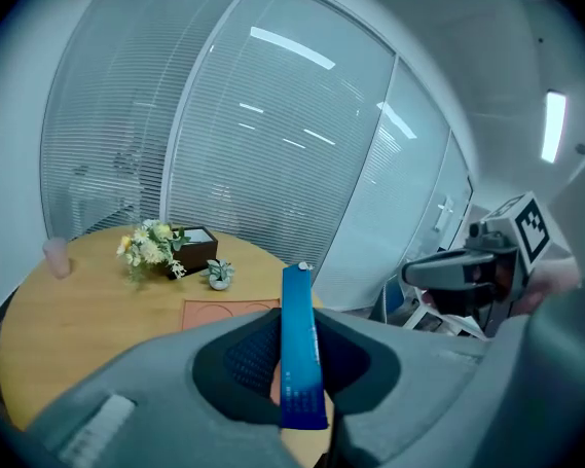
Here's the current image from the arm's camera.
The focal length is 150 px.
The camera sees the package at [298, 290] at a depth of 10.0 centimeters.
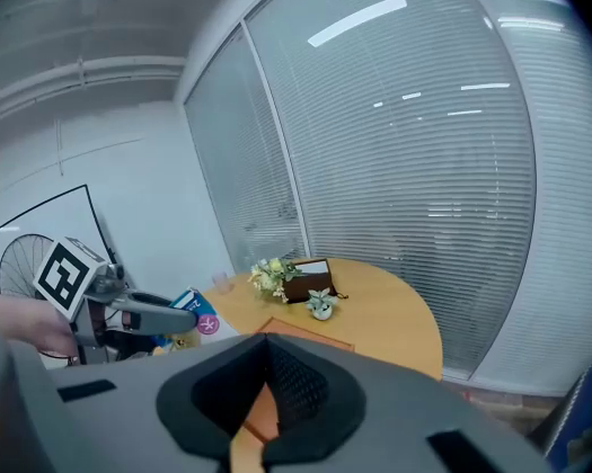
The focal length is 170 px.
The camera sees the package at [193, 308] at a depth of 17.7 centimeters.
